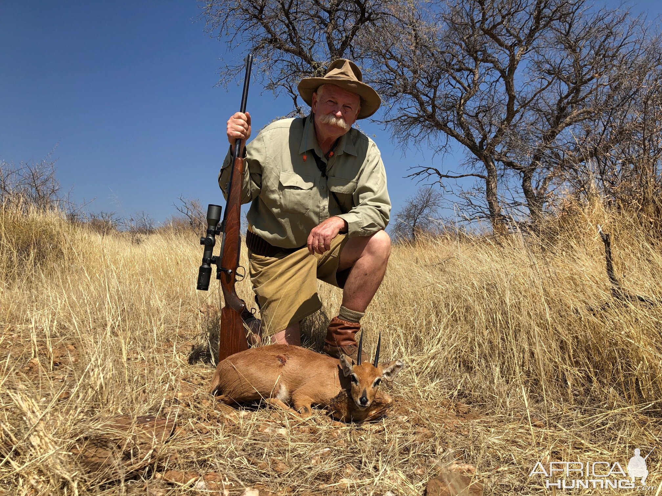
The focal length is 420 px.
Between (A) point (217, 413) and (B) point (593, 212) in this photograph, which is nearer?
(A) point (217, 413)

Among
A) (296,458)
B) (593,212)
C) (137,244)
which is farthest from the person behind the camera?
(137,244)

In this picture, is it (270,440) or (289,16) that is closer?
(270,440)

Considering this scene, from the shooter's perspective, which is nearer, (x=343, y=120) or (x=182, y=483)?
(x=182, y=483)

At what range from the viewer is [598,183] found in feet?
21.7

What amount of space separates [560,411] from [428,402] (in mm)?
936

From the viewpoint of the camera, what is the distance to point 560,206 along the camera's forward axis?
655 cm

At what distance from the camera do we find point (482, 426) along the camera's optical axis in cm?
289

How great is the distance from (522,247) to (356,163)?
2.22 metres

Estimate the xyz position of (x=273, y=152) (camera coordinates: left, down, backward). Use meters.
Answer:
(0.57, -0.94, -4.12)

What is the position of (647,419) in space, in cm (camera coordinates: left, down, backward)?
(-213, 115, -283)

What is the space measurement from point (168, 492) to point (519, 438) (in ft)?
6.99

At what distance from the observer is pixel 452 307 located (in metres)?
4.63

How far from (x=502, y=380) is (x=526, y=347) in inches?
14.6

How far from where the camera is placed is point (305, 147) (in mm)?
4121

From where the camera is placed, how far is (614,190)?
6.41m

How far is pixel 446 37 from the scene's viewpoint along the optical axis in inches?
640

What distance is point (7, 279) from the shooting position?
608 cm

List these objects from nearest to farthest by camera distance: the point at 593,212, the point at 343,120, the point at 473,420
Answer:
the point at 473,420, the point at 343,120, the point at 593,212

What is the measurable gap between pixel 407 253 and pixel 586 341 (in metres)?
5.88

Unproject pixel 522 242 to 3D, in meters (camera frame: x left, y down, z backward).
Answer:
(-2.15, -0.06, -4.71)

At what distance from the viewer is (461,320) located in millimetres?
4387

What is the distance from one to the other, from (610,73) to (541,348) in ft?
49.6
